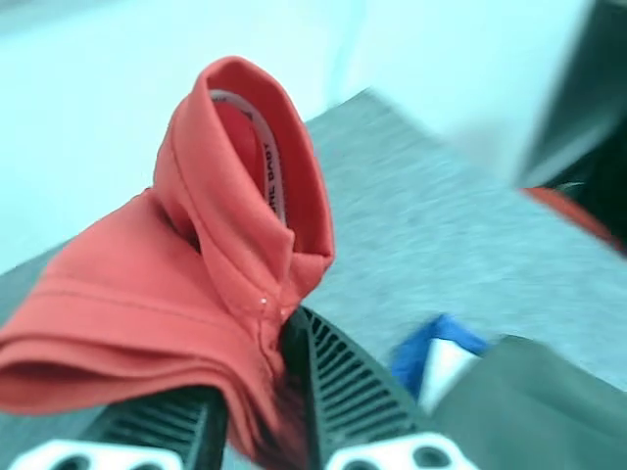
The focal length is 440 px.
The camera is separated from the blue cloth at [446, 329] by 370 millimeters.
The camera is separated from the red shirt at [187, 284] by 98 millimeters.
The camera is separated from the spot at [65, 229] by 487 millimeters.
